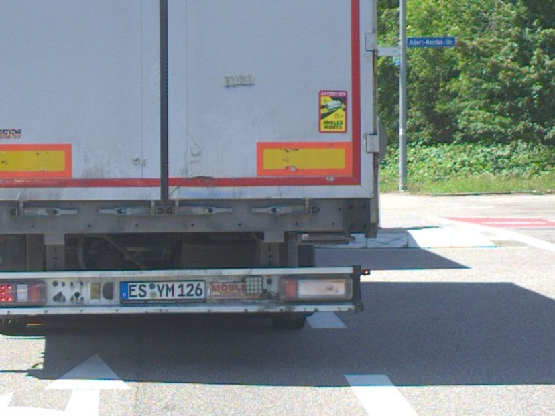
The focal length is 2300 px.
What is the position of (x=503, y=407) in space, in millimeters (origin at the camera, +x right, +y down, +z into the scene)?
(1204, 1057, 12298)

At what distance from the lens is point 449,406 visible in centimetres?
1261

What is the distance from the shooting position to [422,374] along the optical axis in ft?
44.9

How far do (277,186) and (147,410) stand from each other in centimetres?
156

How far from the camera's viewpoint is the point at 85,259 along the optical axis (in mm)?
15546

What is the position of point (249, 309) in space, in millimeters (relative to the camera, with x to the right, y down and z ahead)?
(-169, 588, 13455)

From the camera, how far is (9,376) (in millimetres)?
13434

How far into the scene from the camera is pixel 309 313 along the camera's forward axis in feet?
44.2

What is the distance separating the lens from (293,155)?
516 inches

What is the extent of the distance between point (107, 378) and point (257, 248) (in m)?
1.92

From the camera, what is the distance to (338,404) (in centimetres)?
1270

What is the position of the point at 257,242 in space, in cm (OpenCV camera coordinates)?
(-13, 22, 1447)

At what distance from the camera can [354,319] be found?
13502 millimetres

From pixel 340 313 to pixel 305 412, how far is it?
123cm

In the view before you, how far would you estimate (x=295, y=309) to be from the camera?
13465mm

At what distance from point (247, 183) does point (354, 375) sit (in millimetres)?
1358
